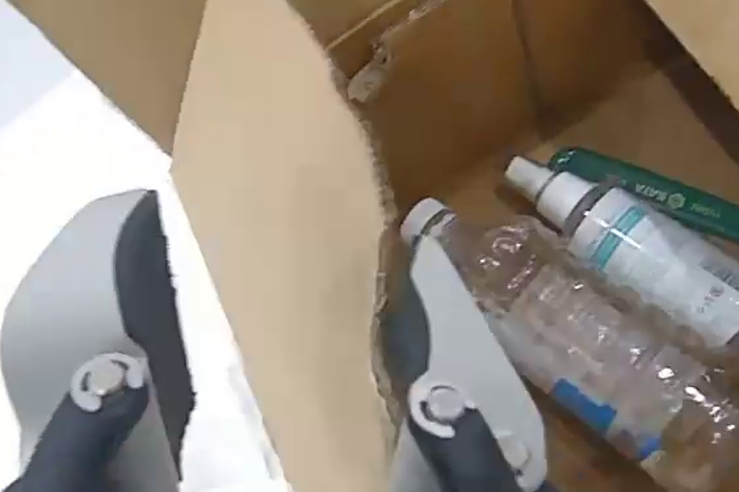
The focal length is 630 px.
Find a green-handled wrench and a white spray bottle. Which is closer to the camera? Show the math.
Green-handled wrench: pixel (704, 210), depth ≈ 29.7 cm
White spray bottle: pixel (647, 252), depth ≈ 26.7 cm
Compare the depths: 26.7 < 29.7
Answer: white spray bottle
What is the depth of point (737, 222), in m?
0.29
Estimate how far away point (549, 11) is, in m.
0.27
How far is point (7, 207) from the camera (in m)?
0.55
